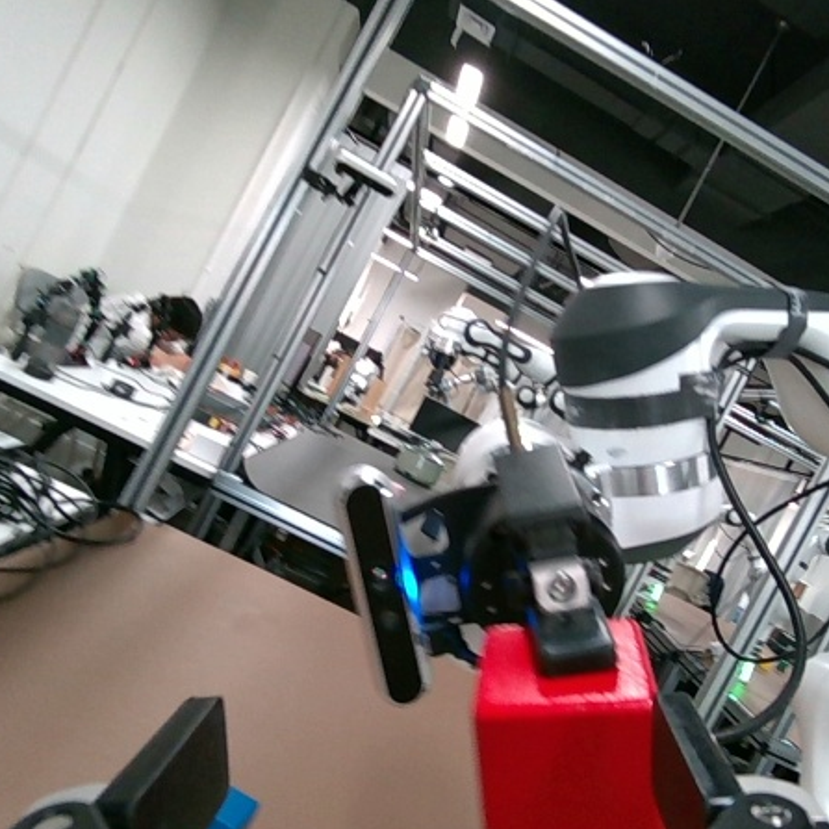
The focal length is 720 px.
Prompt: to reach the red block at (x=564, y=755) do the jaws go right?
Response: Yes.

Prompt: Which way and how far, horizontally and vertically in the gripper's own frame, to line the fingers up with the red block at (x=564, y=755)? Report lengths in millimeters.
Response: Right 36 millimeters; down 48 millimeters.

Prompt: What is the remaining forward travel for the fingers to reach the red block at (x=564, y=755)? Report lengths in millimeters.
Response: Approx. 66 millimeters.

